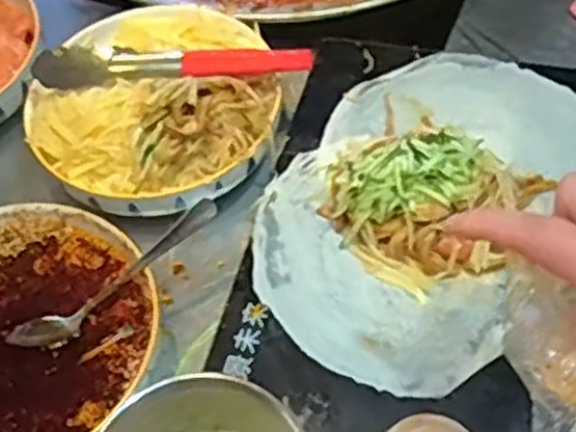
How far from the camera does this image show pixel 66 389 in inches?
23.18

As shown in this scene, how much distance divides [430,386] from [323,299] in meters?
0.10

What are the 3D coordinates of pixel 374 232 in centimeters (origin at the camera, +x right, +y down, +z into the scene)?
(6.8, 1.3, 64.9)

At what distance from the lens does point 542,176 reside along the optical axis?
683 millimetres

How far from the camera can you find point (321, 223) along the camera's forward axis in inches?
26.90

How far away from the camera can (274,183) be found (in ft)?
2.33

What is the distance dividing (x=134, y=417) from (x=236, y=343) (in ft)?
0.31

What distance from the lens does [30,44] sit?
31.51 inches

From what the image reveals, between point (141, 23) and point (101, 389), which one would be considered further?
point (141, 23)

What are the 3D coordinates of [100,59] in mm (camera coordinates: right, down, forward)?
(-162, -134, 700)

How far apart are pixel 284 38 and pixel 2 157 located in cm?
30.4

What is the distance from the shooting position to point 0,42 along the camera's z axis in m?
0.79

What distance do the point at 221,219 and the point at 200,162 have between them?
61 millimetres

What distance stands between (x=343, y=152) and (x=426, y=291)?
154 mm

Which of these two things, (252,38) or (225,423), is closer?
(225,423)

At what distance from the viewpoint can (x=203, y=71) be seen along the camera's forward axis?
69.5cm

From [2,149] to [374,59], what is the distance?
36.5 cm

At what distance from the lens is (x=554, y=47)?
821 mm

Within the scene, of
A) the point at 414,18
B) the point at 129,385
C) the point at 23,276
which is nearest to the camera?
the point at 129,385

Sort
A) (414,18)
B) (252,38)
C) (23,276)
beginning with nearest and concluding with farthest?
(23,276) < (252,38) < (414,18)

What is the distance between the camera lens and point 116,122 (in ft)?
2.21

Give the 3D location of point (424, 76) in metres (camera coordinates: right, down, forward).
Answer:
(0.126, -0.129, 0.764)

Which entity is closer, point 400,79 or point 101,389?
point 101,389
